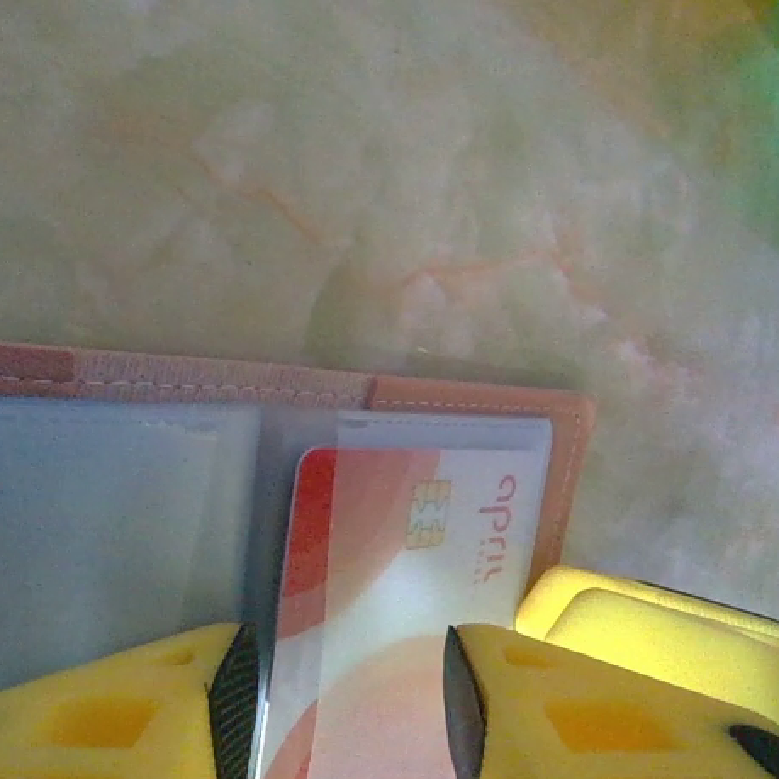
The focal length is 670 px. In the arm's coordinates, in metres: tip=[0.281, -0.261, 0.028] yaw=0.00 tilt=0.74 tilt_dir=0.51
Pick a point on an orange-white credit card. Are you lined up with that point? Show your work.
Orange-white credit card: at (408, 542)
Going straight down, the gripper lands at: (333, 604)
Gap right in the image: about 0.015 m
Gap up in the image: about 0.006 m
Image right, in the arm's axes = (cos(yaw), sin(yaw)) = (cos(0.00), sin(0.00)) = (1.000, 0.000)
Image up, in the arm's axes = (-sin(yaw), cos(yaw)) = (0.000, 1.000)
Move = gap right * image right + gap up * image up = 0.015 * (1.000, 0.000) + 0.006 * (0.000, 1.000) = (0.015, 0.006) m
New position = tip + move = (0.281, -0.261) + (0.015, 0.006) = (0.296, -0.255) m
Length of the move = sqrt(0.015^2 + 0.006^2) = 0.016 m
Lined up (within 0.02 m)? 0.016 < 0.02, so yes
